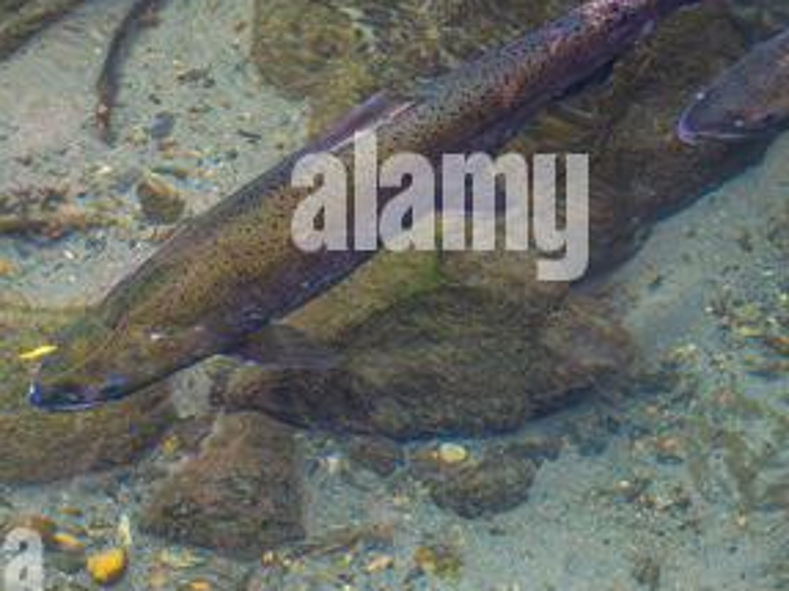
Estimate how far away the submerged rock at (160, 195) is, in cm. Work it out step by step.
Edge pixels: (136, 199), (185, 199)
Physical size ≈ 24.5 cm
Apparent size = 185 - 136 = 49 px
Focal length ≈ 1080 px
Distance from the camera = focal length × physical size / apparent size = 1080 × 24.5 / 49 = 540.0 cm
